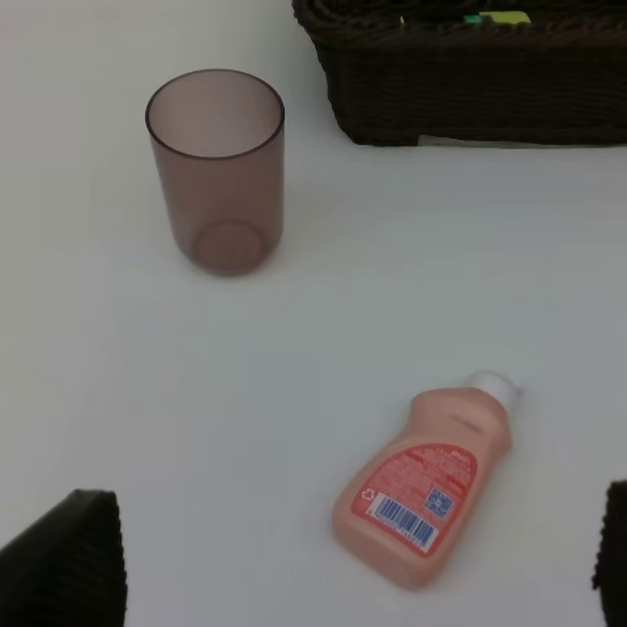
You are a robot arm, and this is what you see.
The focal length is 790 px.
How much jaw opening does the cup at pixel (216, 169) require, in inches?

Roughly 2.5 inches.

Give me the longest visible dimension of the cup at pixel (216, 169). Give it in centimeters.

11.2 centimeters end to end.

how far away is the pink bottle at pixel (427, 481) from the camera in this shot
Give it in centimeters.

The pink bottle at pixel (427, 481) sits about 36.3 centimeters away.

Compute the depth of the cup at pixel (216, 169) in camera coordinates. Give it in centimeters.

Roughly 38.3 centimeters.

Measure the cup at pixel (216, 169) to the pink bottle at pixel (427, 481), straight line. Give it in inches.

approx 7.0 inches

